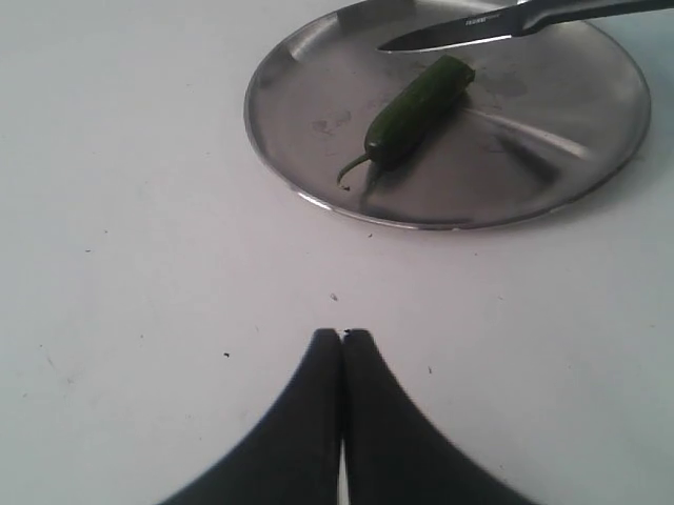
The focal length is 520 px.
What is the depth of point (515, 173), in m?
0.312
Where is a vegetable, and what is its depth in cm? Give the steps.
Location: (401, 125)
Opposite edges: (386, 107), (420, 140)
Size in pixels = sqrt((420 - 386)^2 + (140 - 107)^2) = 47 px
Physical size: about 3.1 cm
Depth = focal length * physical size / size in pixels = 520 * 3.1 / 47 = 34.3 cm
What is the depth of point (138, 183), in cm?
34.4
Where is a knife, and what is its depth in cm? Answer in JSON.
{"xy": [482, 31], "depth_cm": 36.5}
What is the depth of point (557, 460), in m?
0.203
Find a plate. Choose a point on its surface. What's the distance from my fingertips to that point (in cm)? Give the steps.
Where the fingertips would meet: pixel (342, 366), depth: about 12.0 cm
Plate: pixel (551, 118), depth: about 34.2 cm
Ahead = object depth - fingertip depth = 34.2 - 12.0 = 22.2 cm
Right of the fingertips: about 14.0 cm
Down from the fingertips: about -10.4 cm
Straight-line distance = sqrt(ahead^2 + right^2 + down^2) = sqrt(22.2^2 + 14.0^2 + (-10.4)^2) = 28.2 cm
